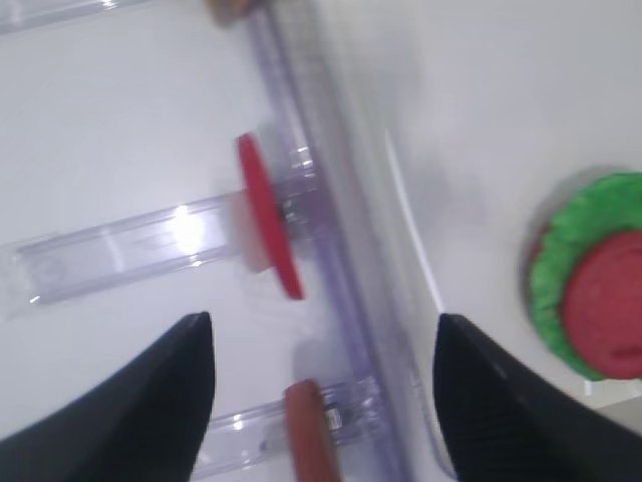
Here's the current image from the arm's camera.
Need depth of the blurry tomato at pixel (270,217) from the camera.
Answer: Its depth is about 19.5 centimetres.
What's the depth of point (368,182) in this frame?
Answer: I'd say 27.2 centimetres.
From where this photo was taken, how far away is point (270,221)?
Answer: I'd estimate 19.5 centimetres.
Does point (144,297) sit beyond the 13 centimetres mark from the camera?
Answer: yes
Tell me how far into the scene point (263,349) sits, measured from the camera.
Answer: It's about 28.4 centimetres away.
From the camera, how far is point (169,267)?
Answer: 27.0 centimetres, roughly.
Tell me the distance from the camera to point (562,235).
Answer: 26.3 centimetres or so.
